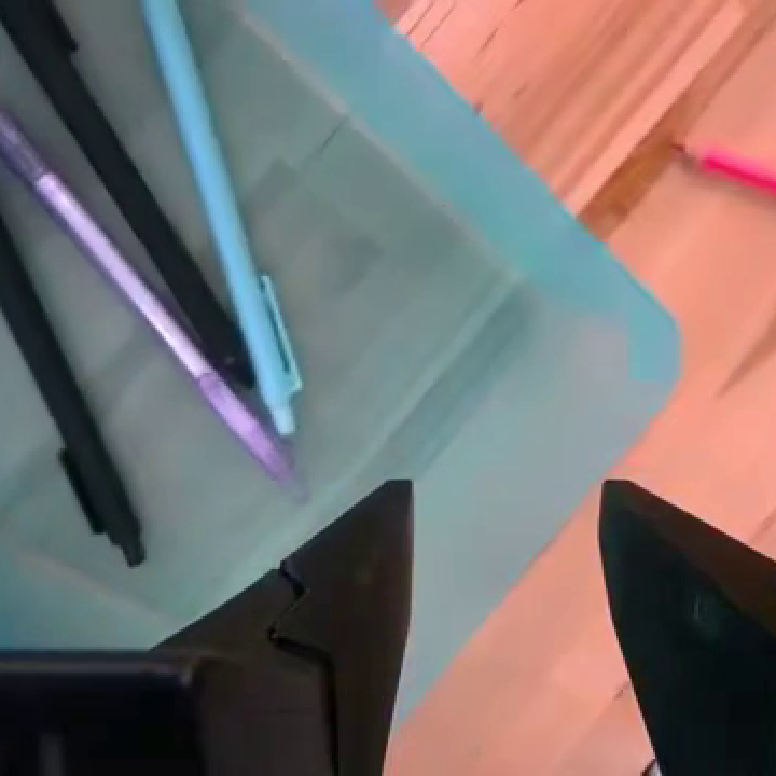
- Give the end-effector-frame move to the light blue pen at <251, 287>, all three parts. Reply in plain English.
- Travel 0.072 meters to the left, 0.013 meters up and 0.113 meters forward.
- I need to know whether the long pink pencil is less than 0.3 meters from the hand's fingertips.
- yes
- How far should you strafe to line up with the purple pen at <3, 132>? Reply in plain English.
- Probably 0.129 meters to the left.
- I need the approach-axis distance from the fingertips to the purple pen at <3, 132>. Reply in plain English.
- Something like 0.097 meters.
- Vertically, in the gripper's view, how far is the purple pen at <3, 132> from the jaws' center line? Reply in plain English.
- I'd say 0.058 meters up.
